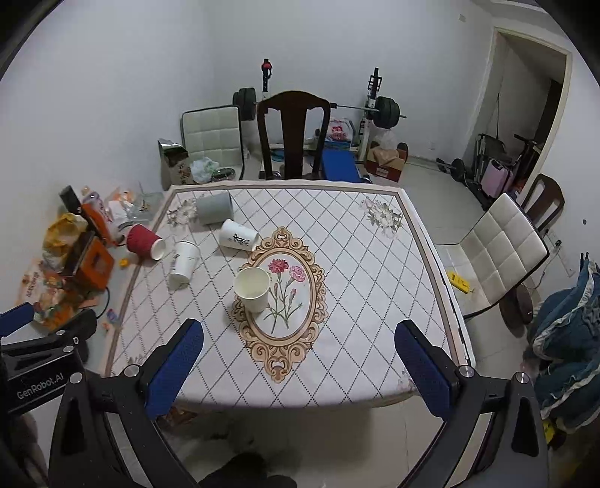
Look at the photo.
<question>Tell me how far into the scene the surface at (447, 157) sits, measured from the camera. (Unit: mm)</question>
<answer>Approximately 2402 millimetres.</answer>
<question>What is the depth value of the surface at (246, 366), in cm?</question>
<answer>Approximately 41.5 centimetres.</answer>
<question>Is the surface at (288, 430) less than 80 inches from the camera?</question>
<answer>Yes.</answer>
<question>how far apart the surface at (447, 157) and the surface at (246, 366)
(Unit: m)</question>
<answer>Approximately 3.253 metres.</answer>
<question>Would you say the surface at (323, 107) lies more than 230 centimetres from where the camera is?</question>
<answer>No.</answer>
